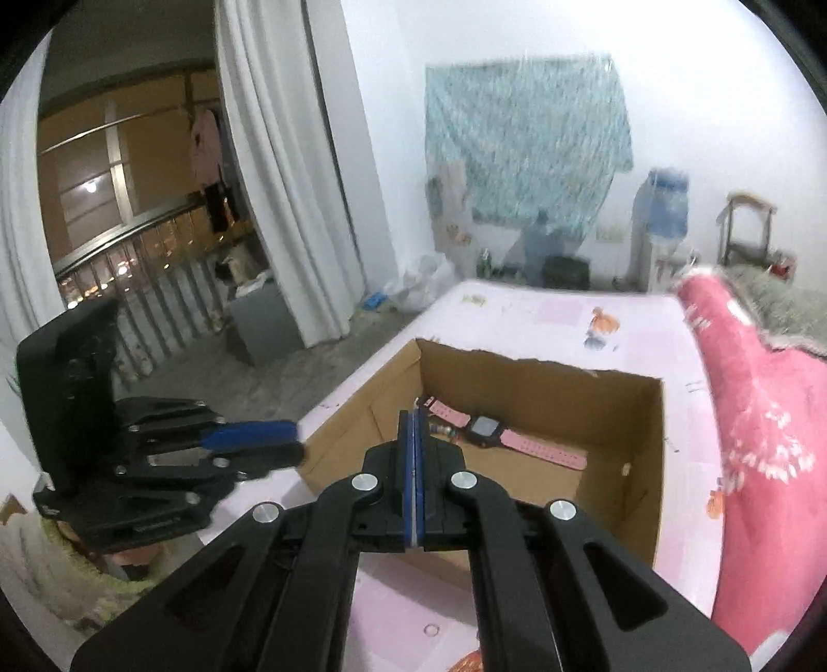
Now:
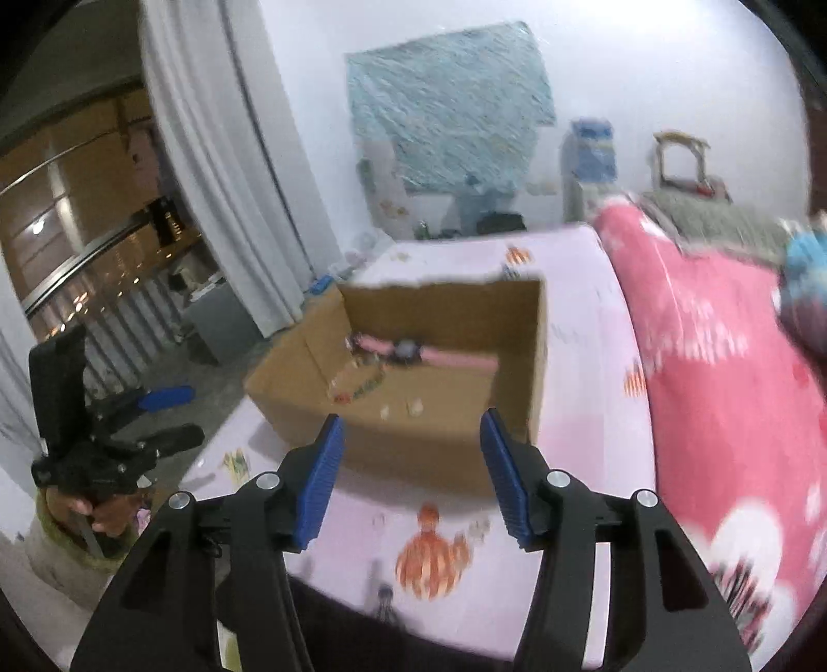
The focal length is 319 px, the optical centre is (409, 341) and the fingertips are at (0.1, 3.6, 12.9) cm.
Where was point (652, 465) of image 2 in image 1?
[714, 591]
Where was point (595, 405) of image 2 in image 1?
[681, 528]
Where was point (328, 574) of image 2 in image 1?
out of view
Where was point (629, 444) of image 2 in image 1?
[701, 570]
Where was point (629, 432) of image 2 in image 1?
[703, 557]
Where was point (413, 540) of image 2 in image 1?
[468, 660]
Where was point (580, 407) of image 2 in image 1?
[673, 533]
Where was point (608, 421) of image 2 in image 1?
[688, 545]
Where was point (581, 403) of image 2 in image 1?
[674, 529]
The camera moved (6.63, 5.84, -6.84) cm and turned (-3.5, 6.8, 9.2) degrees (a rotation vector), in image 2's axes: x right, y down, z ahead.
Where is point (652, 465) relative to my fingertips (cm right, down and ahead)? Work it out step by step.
In image 1: (714, 591)
Lens distortion: too large to triangulate
Depth ≈ 22.1 cm
Right of the camera ≈ 23.1 cm
Down from the camera ≈ 11.8 cm
Offset = (right, down, depth) - fingertips = (23.1, 11.8, 22.1) - (0.1, 3.6, 12.9) = (23.0, 8.2, 9.2) cm
Would the fingertips close on that exact spot? no
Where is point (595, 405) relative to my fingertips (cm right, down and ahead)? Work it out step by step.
In image 1: (681, 528)
Lens distortion: too large to triangulate
Depth ≈ 30.1 cm
Right of the camera ≈ 20.2 cm
Down from the camera ≈ 7.0 cm
Offset = (right, down, depth) - fingertips = (20.2, 7.0, 30.1) - (0.1, 3.6, 12.9) = (20.1, 3.4, 17.2) cm
Would the fingertips close on that exact spot? no
